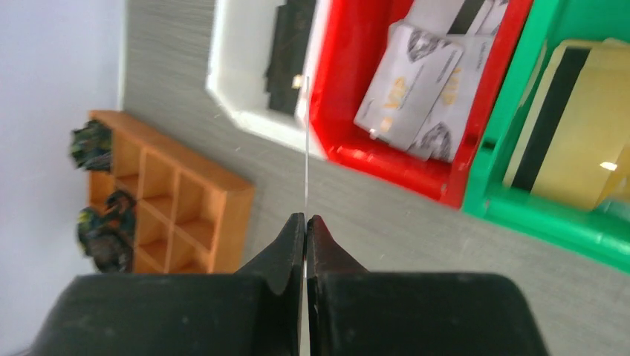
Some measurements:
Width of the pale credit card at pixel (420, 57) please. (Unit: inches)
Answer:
Around 2.1 in
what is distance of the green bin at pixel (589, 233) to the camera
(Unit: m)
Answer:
Around 0.186 m
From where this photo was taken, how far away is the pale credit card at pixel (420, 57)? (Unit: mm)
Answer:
Around 245 mm
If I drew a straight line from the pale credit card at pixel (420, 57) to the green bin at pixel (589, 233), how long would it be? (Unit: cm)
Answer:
Around 16.0 cm
